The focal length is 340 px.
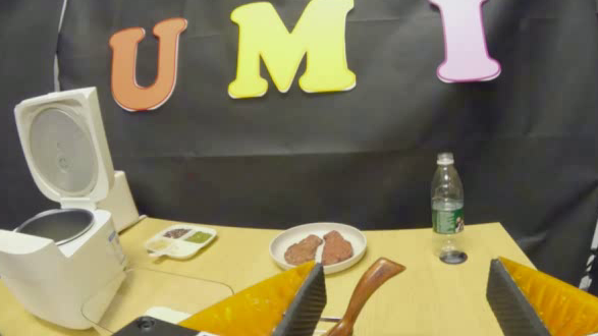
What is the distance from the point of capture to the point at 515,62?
0.676 m

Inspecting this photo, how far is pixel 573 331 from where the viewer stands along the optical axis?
6.4 cm

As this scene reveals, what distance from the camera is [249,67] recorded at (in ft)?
2.908

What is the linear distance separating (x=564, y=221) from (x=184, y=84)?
4.077 ft

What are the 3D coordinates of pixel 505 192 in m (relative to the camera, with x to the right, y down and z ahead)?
(0.554, 0.090, 0.762)

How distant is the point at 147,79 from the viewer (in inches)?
37.19

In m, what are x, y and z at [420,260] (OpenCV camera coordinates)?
(0.227, 0.212, 0.594)

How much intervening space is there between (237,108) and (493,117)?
2.290 ft

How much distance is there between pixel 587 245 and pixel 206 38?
4.584 feet

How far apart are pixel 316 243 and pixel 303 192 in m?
0.214

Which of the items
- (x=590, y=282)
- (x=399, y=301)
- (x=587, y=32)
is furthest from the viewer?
(x=590, y=282)

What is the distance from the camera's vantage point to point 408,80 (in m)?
0.769

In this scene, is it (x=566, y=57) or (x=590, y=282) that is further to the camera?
(x=590, y=282)

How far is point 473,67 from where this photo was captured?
2.303 feet

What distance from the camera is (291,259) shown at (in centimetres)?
65.8

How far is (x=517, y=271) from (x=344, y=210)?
0.771m

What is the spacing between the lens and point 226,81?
89.9 cm

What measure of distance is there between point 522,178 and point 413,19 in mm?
582

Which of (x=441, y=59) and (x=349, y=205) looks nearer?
(x=441, y=59)

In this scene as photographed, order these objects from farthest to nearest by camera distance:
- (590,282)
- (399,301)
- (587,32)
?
1. (590,282)
2. (587,32)
3. (399,301)

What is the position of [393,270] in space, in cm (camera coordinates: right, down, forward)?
(9.5, 12.8, 32.9)

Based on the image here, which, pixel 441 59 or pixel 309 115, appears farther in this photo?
pixel 309 115

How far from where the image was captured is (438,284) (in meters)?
0.503
